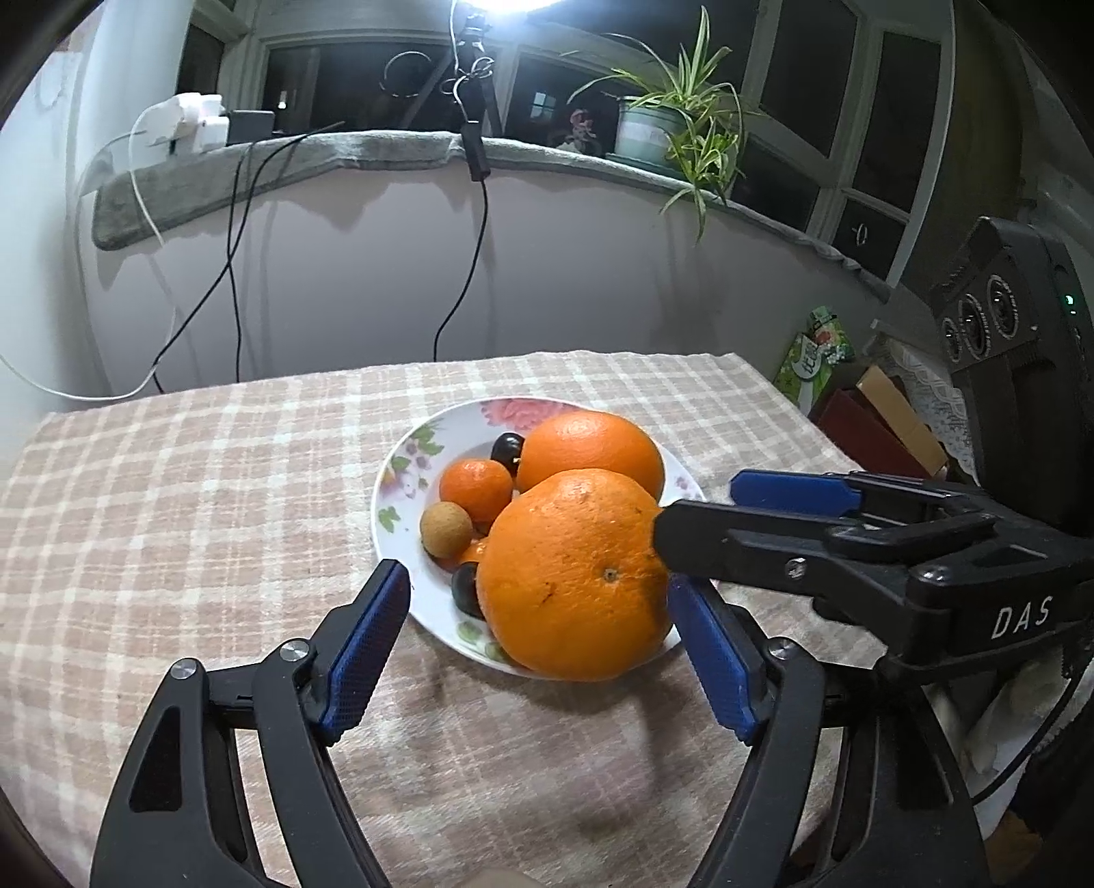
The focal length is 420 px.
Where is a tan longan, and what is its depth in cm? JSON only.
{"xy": [446, 526], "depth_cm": 17.9}
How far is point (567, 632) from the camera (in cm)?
11.3
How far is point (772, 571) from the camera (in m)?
0.075
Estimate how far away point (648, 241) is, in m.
0.500
